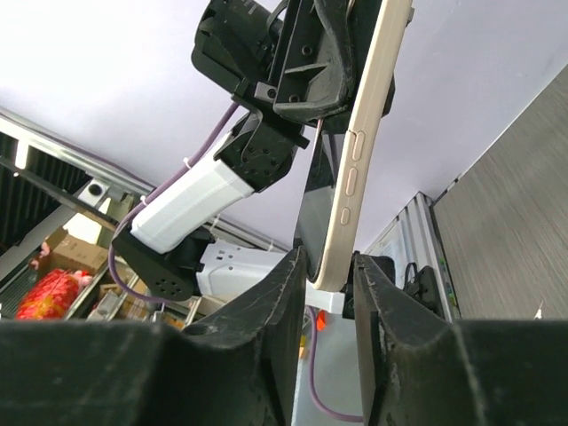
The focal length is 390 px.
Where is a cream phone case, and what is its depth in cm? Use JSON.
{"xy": [371, 110], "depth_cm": 14.8}
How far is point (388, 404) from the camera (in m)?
0.062
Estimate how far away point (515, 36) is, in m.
0.615
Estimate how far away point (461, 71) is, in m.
0.651
